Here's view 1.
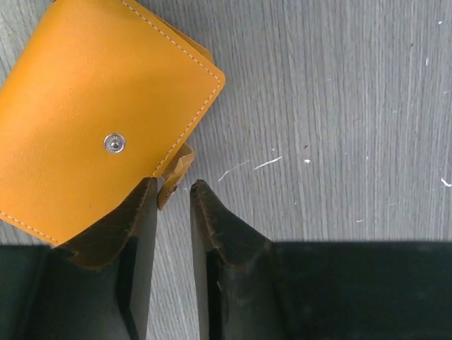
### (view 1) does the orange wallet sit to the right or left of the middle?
left

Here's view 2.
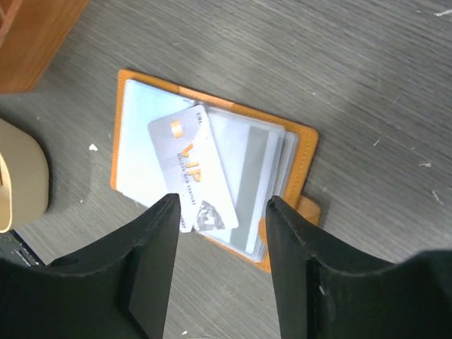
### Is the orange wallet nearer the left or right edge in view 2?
right

